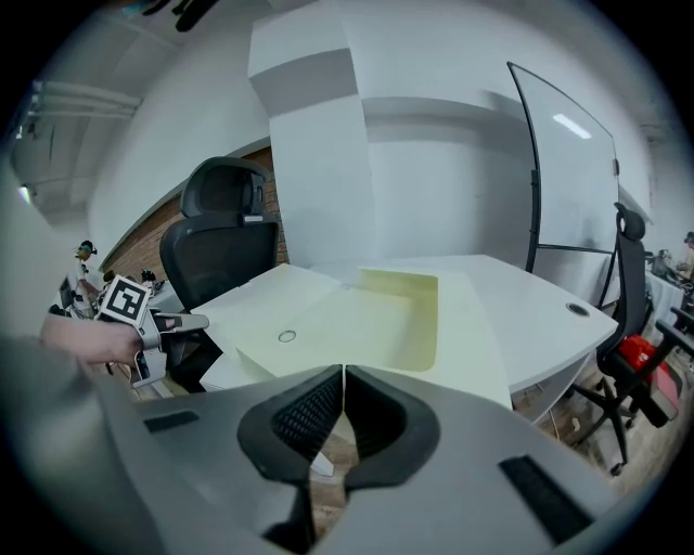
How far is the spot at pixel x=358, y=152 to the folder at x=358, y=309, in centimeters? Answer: 60cm
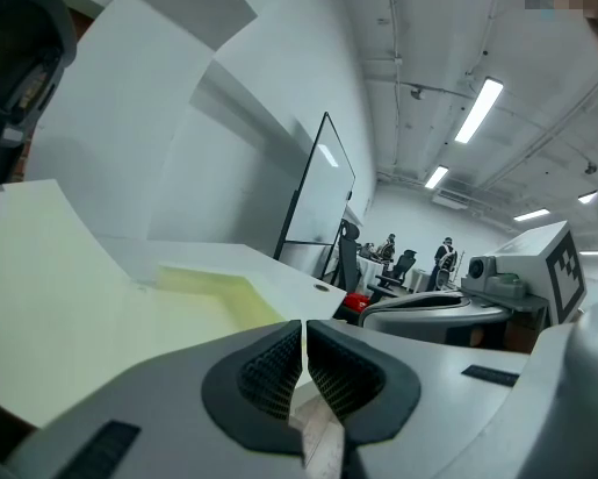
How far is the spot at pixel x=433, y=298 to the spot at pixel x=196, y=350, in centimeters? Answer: 18cm
